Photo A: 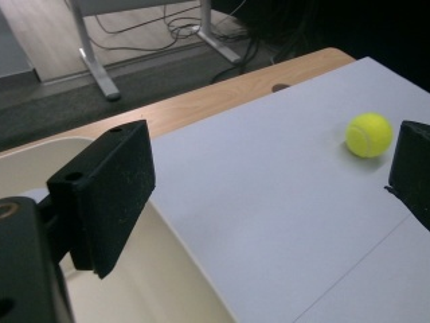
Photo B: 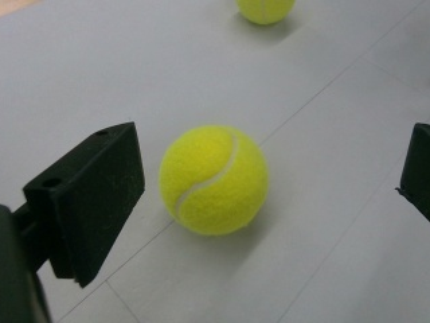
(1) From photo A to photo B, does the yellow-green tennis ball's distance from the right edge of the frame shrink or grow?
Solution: Grow.
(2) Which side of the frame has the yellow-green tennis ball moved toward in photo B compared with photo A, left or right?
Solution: Left.
